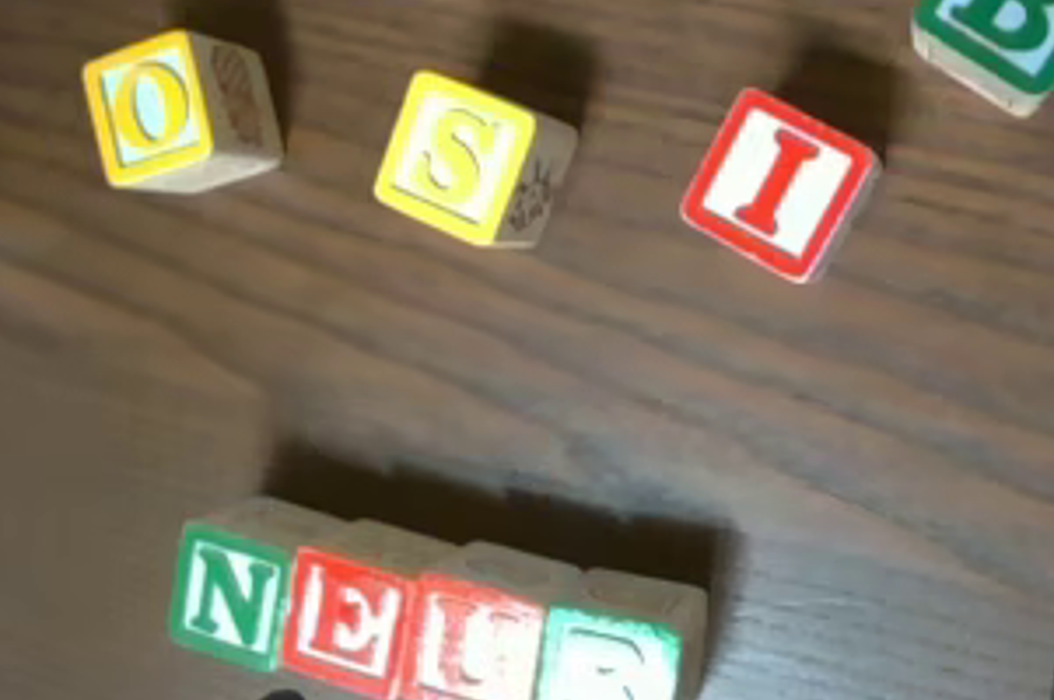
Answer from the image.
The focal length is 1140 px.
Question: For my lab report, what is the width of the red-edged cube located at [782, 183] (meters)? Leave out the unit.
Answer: 0.030

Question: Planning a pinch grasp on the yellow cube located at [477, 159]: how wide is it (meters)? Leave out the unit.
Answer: 0.038

